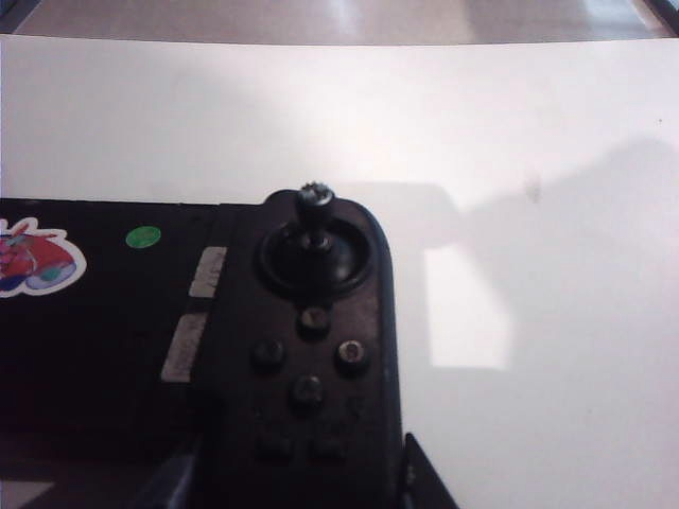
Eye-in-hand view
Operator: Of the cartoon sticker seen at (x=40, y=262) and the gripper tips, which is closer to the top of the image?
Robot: the cartoon sticker seen at (x=40, y=262)
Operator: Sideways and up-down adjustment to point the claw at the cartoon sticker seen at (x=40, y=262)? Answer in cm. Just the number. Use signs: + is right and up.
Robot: (-8.1, 0.6)
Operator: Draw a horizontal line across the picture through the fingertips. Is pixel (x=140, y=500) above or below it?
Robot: below
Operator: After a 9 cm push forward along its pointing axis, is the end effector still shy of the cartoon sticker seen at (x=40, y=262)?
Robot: no
